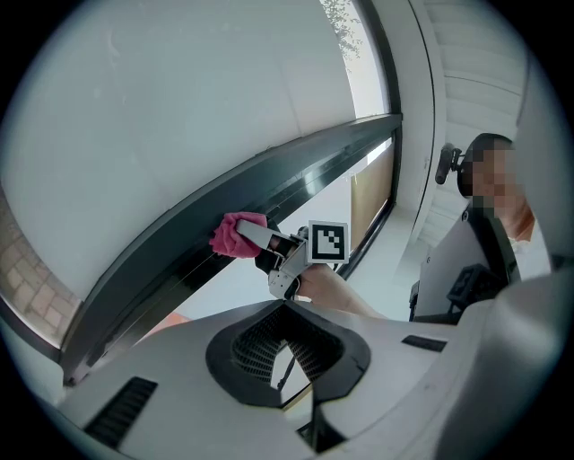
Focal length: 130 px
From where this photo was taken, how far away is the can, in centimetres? I don't see the can anywhere in the frame.
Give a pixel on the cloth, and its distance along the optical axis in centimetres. (234,235), 24 centimeters
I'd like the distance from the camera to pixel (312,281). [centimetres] approximately 23 centimeters
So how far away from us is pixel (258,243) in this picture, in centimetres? approximately 24 centimeters
